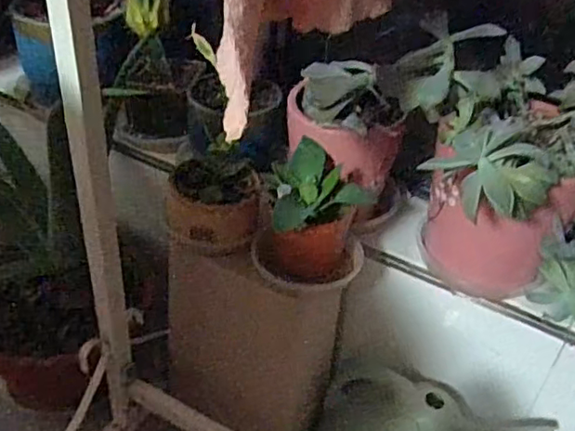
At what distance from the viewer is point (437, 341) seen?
2.477 ft

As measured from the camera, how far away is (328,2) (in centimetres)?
42.9

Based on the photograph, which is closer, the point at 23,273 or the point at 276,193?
the point at 276,193

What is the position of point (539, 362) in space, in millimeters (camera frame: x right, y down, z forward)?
(299, 175, 695)

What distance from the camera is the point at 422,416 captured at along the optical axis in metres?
0.734

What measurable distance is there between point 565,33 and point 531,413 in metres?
0.458

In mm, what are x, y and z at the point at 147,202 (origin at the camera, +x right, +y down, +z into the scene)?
(-215, -19, 922)

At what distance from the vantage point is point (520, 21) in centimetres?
68.1

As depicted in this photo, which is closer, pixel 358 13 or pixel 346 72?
pixel 358 13

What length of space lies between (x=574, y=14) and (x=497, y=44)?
0.091 m

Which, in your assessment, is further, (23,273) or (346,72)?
(23,273)

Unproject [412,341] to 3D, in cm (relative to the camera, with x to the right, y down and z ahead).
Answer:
(16.4, 16.5, 77.3)

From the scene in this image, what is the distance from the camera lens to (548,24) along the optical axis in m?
0.656

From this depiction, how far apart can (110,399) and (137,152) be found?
35.1cm

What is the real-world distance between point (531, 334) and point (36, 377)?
623 mm

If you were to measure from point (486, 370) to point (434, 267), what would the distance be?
0.489ft

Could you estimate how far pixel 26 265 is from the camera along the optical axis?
822mm

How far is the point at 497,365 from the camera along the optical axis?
72.9 centimetres

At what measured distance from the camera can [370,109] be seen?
0.721m

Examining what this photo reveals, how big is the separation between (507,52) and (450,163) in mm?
249

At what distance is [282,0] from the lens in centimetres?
42.4

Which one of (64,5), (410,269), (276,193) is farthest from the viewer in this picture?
(410,269)

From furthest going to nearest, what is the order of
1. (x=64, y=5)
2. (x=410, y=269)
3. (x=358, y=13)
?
(x=410, y=269) → (x=64, y=5) → (x=358, y=13)
